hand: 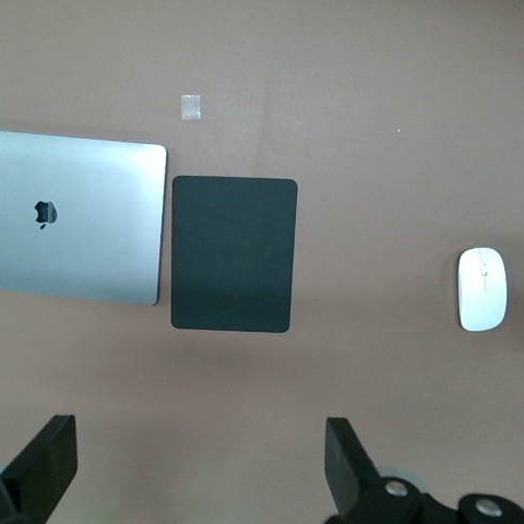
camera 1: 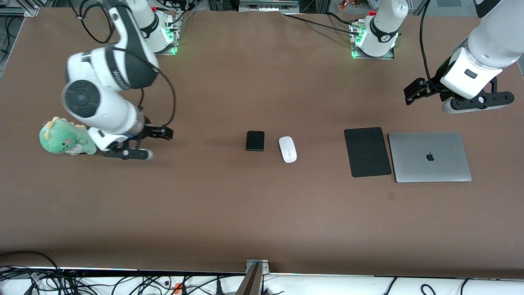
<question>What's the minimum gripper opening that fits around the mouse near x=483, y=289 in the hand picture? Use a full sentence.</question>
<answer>The estimated width of the mouse near x=483, y=289 in the hand picture is 0.063 m.</answer>
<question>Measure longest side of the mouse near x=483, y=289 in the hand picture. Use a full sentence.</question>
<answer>Based on the photo, the length of the mouse near x=483, y=289 in the hand picture is estimated at 0.109 m.</answer>
